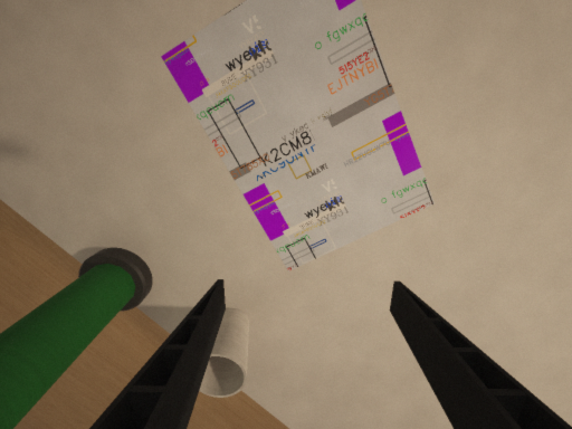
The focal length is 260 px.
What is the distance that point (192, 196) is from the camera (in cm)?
32.6

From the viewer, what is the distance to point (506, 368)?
0.41 metres

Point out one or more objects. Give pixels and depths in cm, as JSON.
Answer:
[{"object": "cup", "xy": [232, 348], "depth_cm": 30.4}]

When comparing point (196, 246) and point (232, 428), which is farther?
point (232, 428)

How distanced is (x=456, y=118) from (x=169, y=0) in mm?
335

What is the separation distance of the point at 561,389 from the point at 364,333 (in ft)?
1.16

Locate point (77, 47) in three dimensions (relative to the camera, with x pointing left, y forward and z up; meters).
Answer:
(0.223, 0.276, 0.179)

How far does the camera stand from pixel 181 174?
317mm

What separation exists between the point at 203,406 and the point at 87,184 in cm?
168.8

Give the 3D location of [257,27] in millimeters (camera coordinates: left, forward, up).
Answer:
(30, 269, 196)

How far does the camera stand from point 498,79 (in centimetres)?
28.3

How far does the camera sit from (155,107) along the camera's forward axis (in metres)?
0.29

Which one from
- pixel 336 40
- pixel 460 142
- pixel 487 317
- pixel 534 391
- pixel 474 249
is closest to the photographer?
pixel 336 40

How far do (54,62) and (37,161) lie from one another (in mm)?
118

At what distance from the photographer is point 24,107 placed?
294 mm

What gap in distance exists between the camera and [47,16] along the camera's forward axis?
0.876 feet

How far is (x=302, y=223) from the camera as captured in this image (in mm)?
336

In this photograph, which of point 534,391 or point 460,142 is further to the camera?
point 534,391
